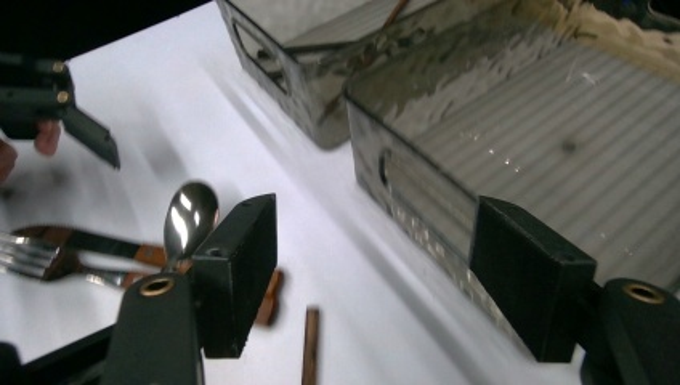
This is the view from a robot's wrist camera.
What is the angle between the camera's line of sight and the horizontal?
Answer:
54 degrees
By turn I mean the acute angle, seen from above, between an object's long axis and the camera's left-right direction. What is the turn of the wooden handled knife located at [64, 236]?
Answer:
16 degrees
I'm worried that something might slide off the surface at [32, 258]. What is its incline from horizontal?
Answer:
10 degrees
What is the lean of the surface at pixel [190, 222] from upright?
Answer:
58 degrees
